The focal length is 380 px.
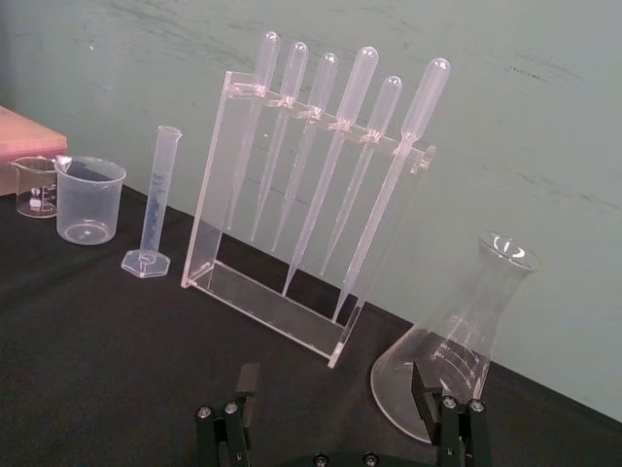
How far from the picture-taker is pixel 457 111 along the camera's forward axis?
0.555 meters

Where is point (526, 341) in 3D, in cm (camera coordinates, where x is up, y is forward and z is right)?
(-16.7, 62.0, 34.5)

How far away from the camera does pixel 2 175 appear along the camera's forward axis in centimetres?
36.7

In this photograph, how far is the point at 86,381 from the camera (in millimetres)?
239

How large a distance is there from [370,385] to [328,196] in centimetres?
41.3

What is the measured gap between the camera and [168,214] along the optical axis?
1.484ft

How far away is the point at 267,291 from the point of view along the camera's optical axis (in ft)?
1.225

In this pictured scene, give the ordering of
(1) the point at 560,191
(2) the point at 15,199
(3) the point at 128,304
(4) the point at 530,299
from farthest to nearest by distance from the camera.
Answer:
(4) the point at 530,299, (1) the point at 560,191, (2) the point at 15,199, (3) the point at 128,304

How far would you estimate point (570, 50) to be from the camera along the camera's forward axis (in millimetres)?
488

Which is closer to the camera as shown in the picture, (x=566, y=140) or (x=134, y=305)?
(x=134, y=305)

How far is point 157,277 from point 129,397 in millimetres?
129

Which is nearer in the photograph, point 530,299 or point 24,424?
point 24,424

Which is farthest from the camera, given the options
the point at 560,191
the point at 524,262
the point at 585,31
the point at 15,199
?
the point at 560,191

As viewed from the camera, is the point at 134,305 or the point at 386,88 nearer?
the point at 386,88

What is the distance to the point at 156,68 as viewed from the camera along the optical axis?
2.328 ft

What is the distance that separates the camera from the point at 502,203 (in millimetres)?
572

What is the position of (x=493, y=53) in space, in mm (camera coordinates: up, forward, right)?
(254, 519, 244)

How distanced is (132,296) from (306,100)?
0.440 metres

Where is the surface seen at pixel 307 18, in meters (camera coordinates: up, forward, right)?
(0.343, 0.591, -0.011)

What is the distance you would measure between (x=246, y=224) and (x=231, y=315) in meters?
0.434

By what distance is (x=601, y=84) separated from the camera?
488 mm

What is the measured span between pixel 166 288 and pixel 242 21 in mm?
496

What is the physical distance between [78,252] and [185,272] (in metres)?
0.099
